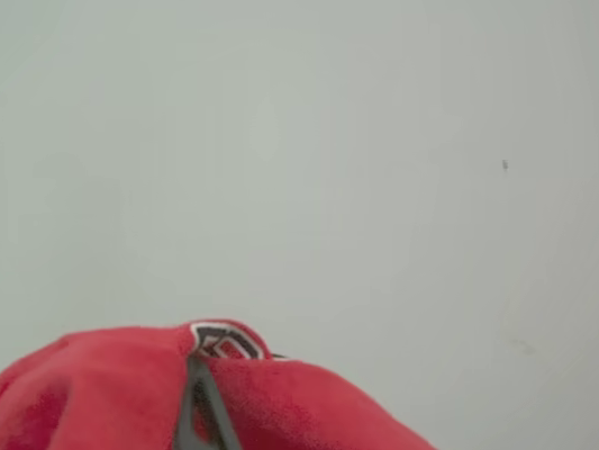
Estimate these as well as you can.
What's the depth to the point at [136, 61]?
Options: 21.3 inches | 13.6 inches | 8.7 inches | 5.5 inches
21.3 inches
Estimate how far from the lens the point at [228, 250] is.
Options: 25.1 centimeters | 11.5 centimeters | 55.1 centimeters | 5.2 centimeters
55.1 centimeters
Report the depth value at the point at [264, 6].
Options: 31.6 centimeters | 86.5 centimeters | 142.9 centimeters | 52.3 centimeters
52.3 centimeters
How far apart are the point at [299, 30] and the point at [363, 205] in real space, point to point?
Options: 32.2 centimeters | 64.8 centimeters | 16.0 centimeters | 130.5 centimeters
16.0 centimeters
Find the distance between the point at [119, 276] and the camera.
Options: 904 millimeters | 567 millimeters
567 millimeters
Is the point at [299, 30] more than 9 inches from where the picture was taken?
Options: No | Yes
Yes
